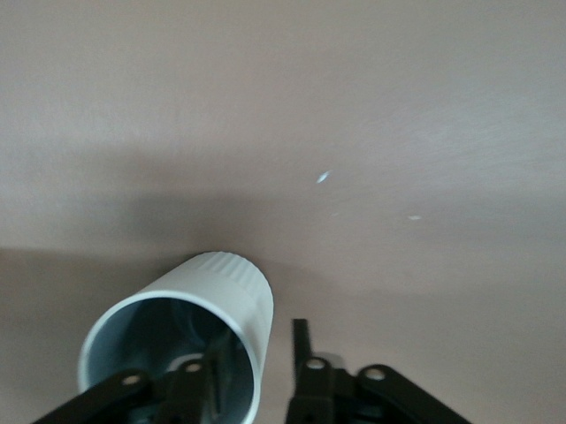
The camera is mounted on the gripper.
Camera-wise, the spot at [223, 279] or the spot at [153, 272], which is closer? The spot at [223, 279].
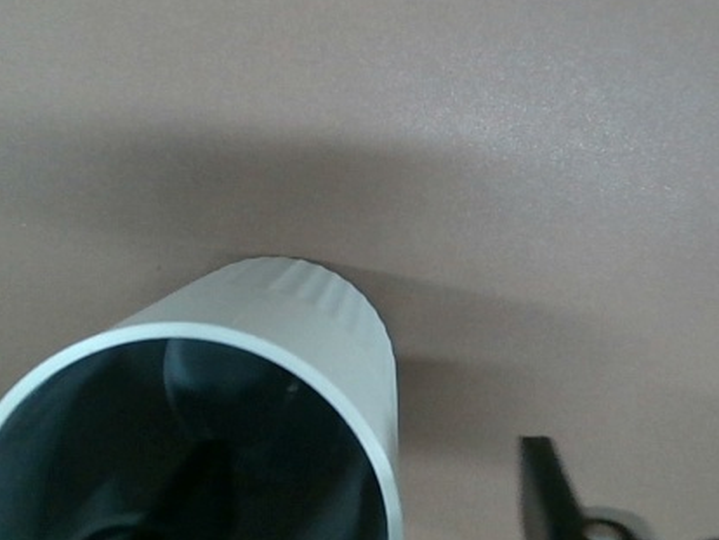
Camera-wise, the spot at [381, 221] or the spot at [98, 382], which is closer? The spot at [98, 382].
